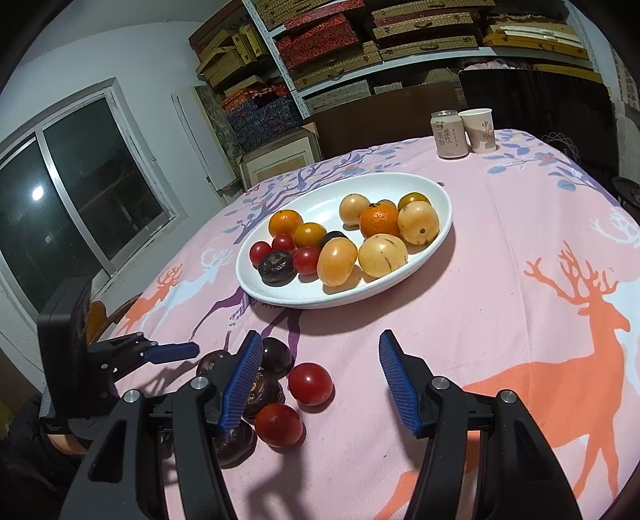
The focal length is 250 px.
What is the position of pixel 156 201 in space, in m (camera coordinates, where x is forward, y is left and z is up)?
(1.278, 1.060, 0.456)

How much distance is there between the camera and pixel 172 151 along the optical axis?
47.87 inches

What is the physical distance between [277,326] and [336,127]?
134.6 cm

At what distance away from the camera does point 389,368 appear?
10.1 cm

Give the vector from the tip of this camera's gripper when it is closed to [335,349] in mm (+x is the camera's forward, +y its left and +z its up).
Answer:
(57, -10, -23)

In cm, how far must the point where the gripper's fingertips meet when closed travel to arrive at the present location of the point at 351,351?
5.8

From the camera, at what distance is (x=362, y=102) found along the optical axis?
3.589ft

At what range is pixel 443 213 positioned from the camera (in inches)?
8.67

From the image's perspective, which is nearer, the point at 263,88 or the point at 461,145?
the point at 461,145

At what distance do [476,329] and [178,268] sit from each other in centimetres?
51.7

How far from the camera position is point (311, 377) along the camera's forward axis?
146mm

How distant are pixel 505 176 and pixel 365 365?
33.8 cm

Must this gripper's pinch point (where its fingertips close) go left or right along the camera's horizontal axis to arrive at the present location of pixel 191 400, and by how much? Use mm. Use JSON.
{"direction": "left", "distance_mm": 43}

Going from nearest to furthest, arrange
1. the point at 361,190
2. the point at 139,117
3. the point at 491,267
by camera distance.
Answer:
the point at 491,267 → the point at 361,190 → the point at 139,117

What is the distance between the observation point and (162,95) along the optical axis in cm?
104.6

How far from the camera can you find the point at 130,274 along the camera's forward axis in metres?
1.067

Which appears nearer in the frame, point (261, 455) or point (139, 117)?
point (261, 455)

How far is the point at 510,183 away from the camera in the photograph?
0.252m

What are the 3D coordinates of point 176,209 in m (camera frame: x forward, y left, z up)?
(1.334, 0.924, 0.403)

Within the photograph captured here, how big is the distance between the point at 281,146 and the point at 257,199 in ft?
3.212

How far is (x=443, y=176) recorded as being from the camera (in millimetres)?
343

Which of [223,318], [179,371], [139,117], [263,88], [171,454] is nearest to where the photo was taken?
[171,454]

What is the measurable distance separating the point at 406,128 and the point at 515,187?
1.089 m

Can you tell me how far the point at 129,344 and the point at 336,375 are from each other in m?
0.203

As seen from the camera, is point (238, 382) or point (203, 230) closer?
point (238, 382)

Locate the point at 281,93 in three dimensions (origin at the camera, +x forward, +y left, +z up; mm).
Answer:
(1356, 278, 1238)

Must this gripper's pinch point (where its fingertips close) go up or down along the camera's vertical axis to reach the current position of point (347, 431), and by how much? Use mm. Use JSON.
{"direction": "down", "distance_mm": 62}
